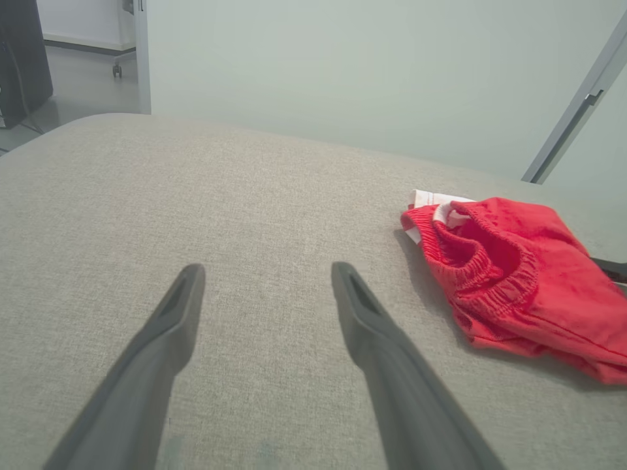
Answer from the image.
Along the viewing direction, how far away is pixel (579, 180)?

about 34.5 inches

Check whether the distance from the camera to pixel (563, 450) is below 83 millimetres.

no

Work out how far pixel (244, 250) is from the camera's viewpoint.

about 9.7 inches

